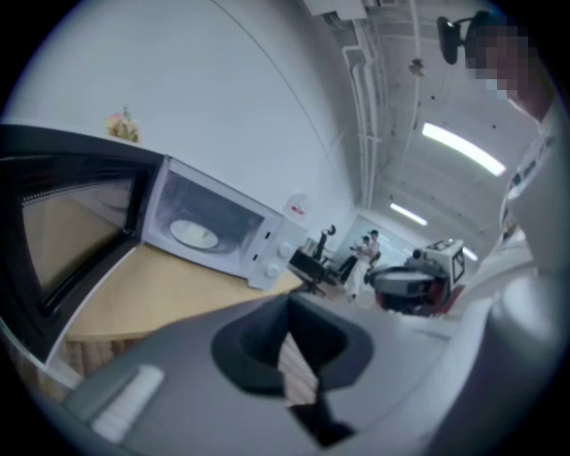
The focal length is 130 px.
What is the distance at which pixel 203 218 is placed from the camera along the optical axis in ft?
1.72

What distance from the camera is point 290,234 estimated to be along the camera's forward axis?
369 mm

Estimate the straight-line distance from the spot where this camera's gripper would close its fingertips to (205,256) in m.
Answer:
0.33

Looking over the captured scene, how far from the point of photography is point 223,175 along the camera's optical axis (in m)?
1.04

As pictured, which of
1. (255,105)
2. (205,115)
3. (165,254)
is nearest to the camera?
(165,254)

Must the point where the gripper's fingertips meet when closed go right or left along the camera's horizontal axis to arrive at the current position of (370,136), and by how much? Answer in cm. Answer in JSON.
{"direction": "right", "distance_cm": 140.2}

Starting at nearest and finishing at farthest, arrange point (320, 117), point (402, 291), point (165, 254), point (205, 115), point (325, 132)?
point (402, 291), point (165, 254), point (205, 115), point (320, 117), point (325, 132)

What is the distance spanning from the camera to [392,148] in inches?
95.71

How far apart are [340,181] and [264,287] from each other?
295.7 cm

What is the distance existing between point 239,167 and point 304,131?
0.95m

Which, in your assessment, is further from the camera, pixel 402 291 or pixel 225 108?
pixel 225 108

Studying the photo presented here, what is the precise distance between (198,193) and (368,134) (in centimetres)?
268.3

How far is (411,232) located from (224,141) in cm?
553.3

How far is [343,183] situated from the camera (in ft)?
9.66

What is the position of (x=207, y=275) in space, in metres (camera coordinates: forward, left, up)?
(0.336, 0.225, -0.137)

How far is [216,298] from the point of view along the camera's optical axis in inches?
11.27

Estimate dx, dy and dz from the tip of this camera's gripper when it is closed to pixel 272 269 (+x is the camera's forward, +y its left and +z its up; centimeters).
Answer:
(26.9, 5.0, -7.0)

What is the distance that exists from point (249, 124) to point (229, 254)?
111.8 cm

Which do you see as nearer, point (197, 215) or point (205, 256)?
point (205, 256)

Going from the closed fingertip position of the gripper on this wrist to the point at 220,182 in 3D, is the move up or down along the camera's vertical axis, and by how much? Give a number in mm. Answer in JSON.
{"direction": "up", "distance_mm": 160}

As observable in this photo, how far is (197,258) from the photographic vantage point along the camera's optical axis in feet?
1.07

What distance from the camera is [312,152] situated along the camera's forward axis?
1.72 metres

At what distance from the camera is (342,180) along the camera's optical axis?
9.303 ft

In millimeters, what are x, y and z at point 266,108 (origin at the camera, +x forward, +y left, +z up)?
(966, 185, 1074)

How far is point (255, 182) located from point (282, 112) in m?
0.77

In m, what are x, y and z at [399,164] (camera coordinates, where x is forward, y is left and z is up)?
(2.629, -2.837, 1.600)

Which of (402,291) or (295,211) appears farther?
(295,211)
